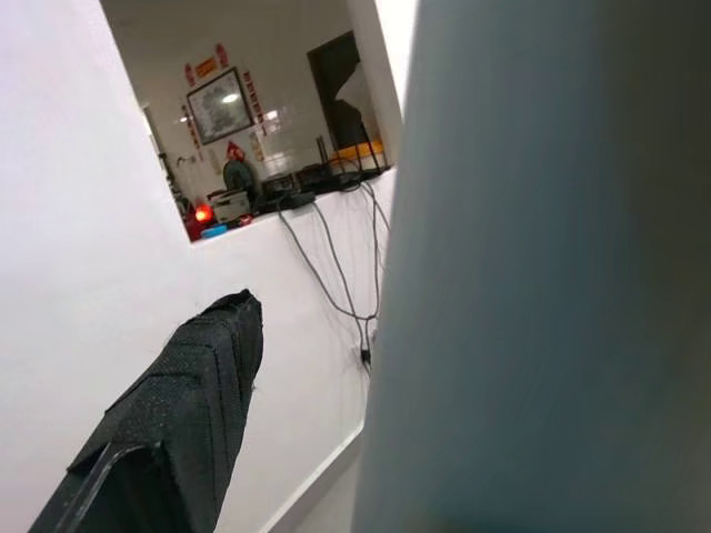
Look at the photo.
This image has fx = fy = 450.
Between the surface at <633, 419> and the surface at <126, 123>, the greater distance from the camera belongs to the surface at <126, 123>.
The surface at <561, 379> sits 3.8 cm from the camera.
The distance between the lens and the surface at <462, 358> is 3.9 cm.
